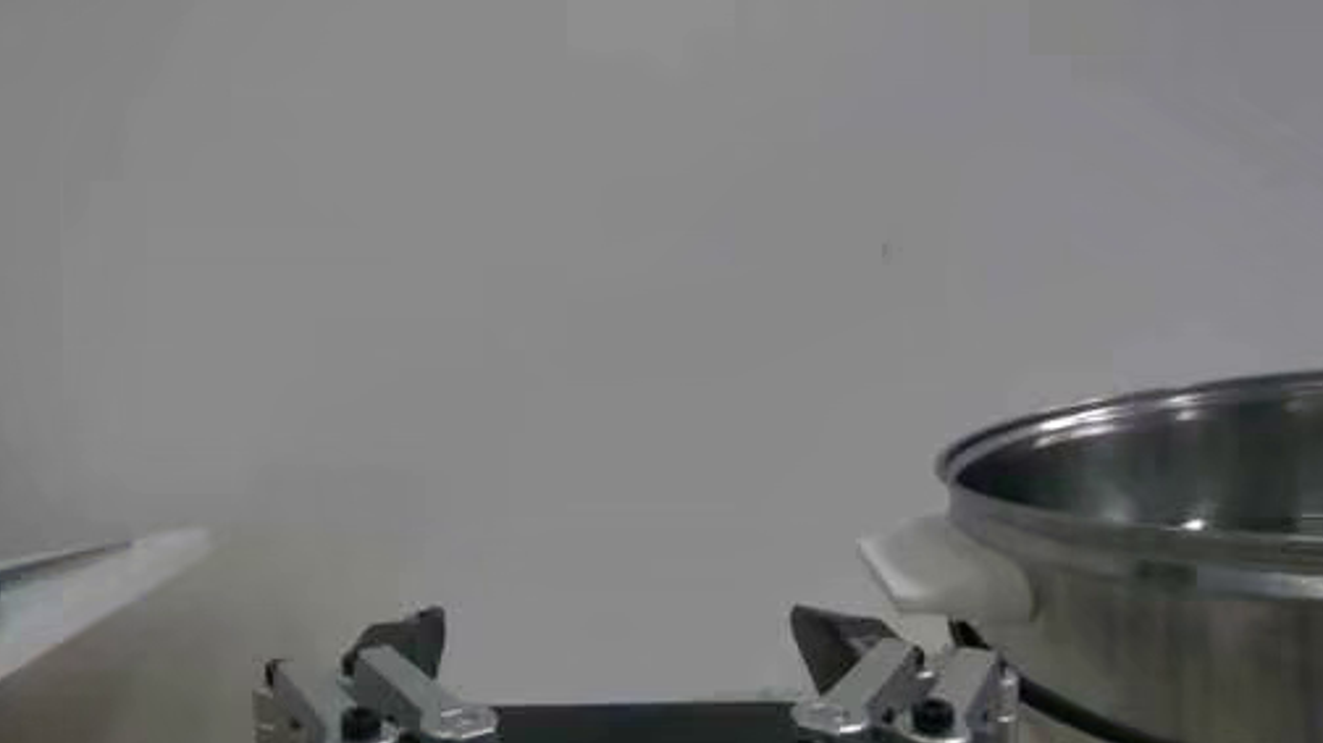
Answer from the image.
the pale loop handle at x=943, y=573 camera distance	12.6 inches
